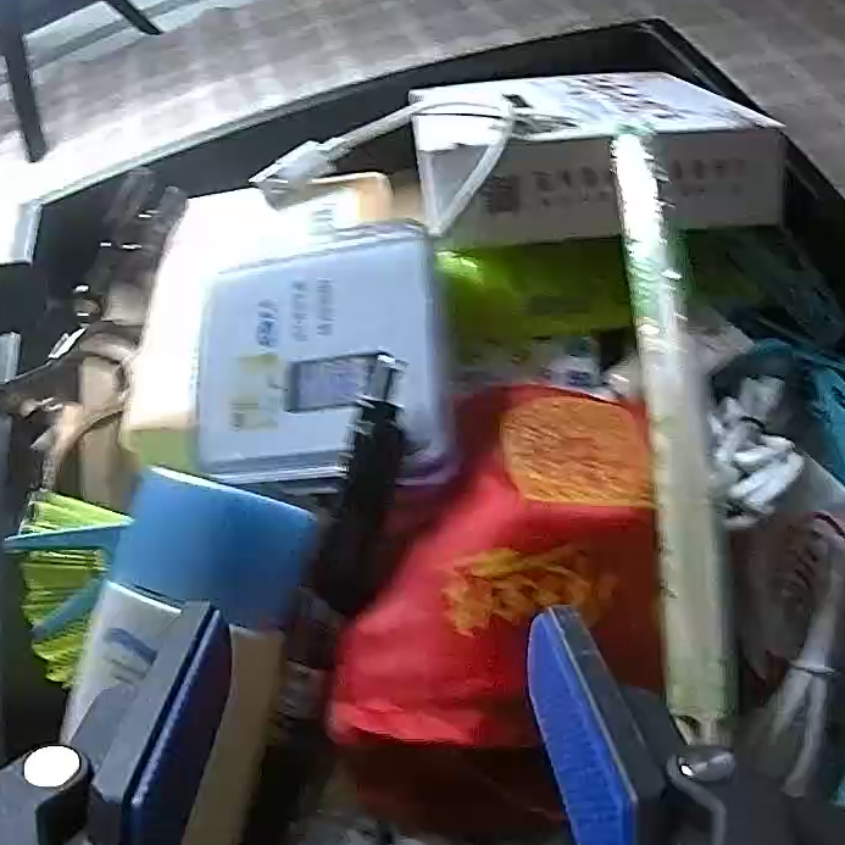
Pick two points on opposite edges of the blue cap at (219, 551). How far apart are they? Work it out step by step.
Real size ≈ 4.1 cm
Edges: (132, 522), (302, 579)
Size in the image = sqrt((302 - 132)^2 + (579 - 522)^2) = 179 px
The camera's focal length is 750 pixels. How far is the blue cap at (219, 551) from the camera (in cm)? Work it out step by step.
Distance from the camera = focal length * real size / size in the image = 750 * 4.1 / 179 = 17.2 cm
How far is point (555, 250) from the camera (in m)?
0.23
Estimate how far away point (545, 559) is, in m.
0.16
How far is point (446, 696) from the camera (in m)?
0.14
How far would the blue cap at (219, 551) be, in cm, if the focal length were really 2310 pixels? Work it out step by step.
Distance from the camera = focal length * real size / size in the image = 2310 * 4.1 / 179 = 52.9 cm
